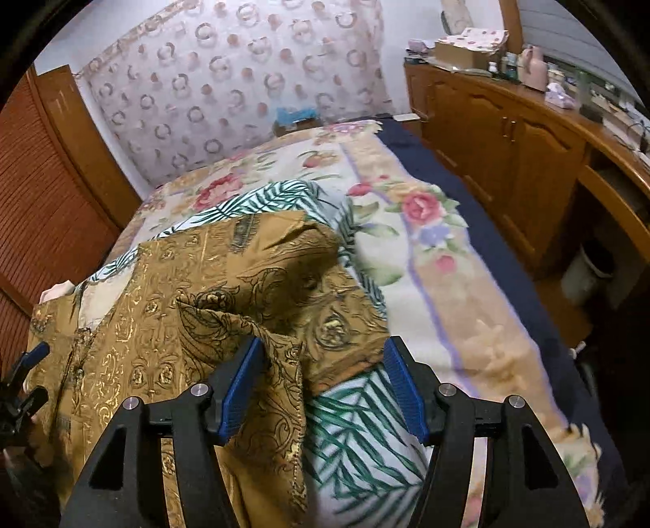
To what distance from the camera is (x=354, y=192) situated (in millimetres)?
695

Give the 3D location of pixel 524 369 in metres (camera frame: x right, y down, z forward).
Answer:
(0.331, 0.150, 0.297)

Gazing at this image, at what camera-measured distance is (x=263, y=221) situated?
230 mm

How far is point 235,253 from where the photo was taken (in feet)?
0.70

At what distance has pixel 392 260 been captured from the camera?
509mm

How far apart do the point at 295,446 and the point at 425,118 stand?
1975mm

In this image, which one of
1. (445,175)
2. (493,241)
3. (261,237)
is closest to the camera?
(261,237)

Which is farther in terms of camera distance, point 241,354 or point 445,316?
point 445,316

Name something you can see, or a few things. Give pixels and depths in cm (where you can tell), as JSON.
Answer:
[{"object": "slatted wooden door", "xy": [44, 211]}, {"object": "leaf-print sheet", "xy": [358, 438], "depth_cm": 11.6}, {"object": "garment", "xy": [195, 300]}]

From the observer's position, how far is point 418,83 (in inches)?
50.15

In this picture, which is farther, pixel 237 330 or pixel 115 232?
pixel 115 232

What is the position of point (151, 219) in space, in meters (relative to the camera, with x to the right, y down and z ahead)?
(-0.816, -0.283, 0.976)

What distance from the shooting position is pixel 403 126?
3.169 ft

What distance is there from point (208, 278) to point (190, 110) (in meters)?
1.95

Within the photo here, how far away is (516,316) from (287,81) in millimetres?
1884

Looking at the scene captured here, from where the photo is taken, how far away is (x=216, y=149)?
5.532 ft

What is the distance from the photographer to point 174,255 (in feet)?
0.80

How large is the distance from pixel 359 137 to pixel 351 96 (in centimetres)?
88.8
